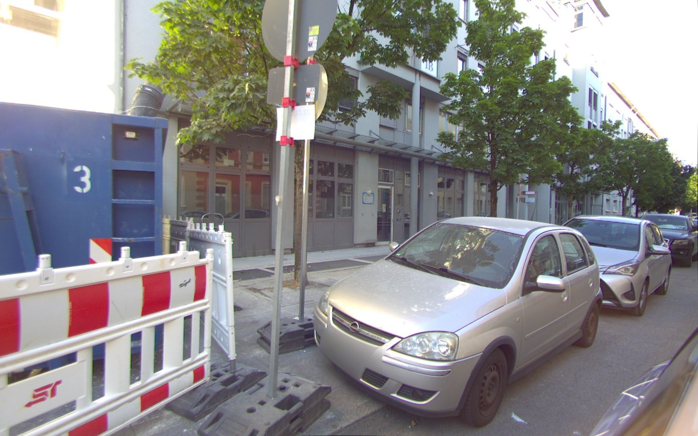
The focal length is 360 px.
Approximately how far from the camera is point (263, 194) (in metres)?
10.6

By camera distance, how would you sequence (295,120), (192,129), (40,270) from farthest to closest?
(192,129), (40,270), (295,120)

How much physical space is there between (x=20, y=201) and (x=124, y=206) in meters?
0.69

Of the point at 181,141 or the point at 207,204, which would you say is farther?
the point at 207,204

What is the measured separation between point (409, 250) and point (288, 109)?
213 centimetres

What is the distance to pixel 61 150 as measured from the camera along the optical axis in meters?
2.73

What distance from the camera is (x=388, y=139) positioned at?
14.2 metres

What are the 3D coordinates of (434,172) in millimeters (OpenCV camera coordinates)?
(4042, -1796, 16158)

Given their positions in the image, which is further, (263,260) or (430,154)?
(430,154)

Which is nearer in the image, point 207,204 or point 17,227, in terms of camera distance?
point 17,227

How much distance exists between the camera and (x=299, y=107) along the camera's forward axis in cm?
237

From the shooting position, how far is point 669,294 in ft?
23.5

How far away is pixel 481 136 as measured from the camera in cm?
1170

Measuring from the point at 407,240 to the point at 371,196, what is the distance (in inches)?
370

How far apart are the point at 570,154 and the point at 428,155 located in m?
8.08

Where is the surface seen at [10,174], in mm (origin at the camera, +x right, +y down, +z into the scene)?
(-2282, -257, 2468)

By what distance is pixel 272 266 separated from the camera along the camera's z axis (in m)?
8.47

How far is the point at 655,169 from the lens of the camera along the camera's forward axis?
2368 centimetres

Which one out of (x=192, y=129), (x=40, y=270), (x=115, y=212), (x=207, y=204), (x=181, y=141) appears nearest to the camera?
(x=40, y=270)

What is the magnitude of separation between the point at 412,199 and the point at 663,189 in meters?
26.9

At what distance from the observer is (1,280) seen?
2582 mm

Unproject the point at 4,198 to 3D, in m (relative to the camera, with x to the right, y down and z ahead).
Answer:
(-2.39, -0.11, 2.54)

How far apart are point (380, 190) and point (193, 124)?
12.3 meters
